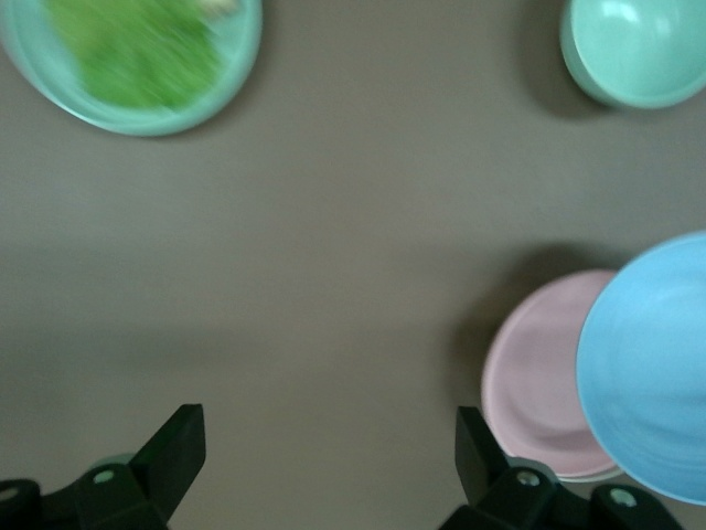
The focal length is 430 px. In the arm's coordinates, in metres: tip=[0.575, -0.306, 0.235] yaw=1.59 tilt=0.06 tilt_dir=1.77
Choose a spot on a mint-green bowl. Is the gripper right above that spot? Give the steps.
Mint-green bowl: pixel (640, 50)
Where the gripper would land: (330, 318)
Gap right in the image ~ 0.274 m
Gap up in the image ~ 0.231 m
Image right, in the arm's axes = (cos(yaw), sin(yaw)) = (cos(1.59), sin(1.59)) = (-0.019, 1.000)
Image up, in the arm's axes = (-sin(yaw), cos(yaw)) = (-1.000, -0.019)
Move = gap right * image right + gap up * image up = 0.274 * (-0.019, 1.000) + 0.231 * (-1.000, -0.019) = (-0.236, 0.270) m
Target = tip + move = (0.575, -0.306) + (-0.236, 0.270) = (0.339, -0.036) m
Length of the move = sqrt((-0.236)**2 + 0.270**2) = 0.359 m
Lined up (within 0.02 m)? 0.359 >= 0.02, so no
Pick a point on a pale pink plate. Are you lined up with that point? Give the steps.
Pale pink plate: pixel (541, 377)
Where the gripper would land: (330, 318)
Gap right in the image ~ 0.195 m
Gap up in the image ~ -0.060 m
Image right, in the arm's axes = (cos(yaw), sin(yaw)) = (cos(1.59), sin(1.59)) = (-0.019, 1.000)
Image up, in the arm's axes = (-sin(yaw), cos(yaw)) = (-1.000, -0.019)
Move = gap right * image right + gap up * image up = 0.195 * (-0.019, 1.000) + (-0.060) * (-1.000, -0.019) = (0.056, 0.196) m
Target = tip + move = (0.575, -0.306) + (0.056, 0.196) = (0.631, -0.110) m
Length of the move = sqrt(0.056**2 + 0.196**2) = 0.204 m
Lined up (within 0.02 m)? 0.204 >= 0.02, so no
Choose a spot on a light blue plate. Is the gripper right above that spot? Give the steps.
Light blue plate: pixel (650, 377)
Where the gripper would land: (330, 318)
Gap right in the image ~ 0.281 m
Gap up in the image ~ -0.054 m
Image right, in the arm's axes = (cos(yaw), sin(yaw)) = (cos(1.59), sin(1.59)) = (-0.019, 1.000)
Image up, in the arm's axes = (-sin(yaw), cos(yaw)) = (-1.000, -0.019)
Move = gap right * image right + gap up * image up = 0.281 * (-0.019, 1.000) + (-0.054) * (-1.000, -0.019) = (0.049, 0.282) m
Target = tip + move = (0.575, -0.306) + (0.049, 0.282) = (0.624, -0.024) m
Length of the move = sqrt(0.049**2 + 0.282**2) = 0.286 m
Lined up (within 0.02 m)? 0.286 >= 0.02, so no
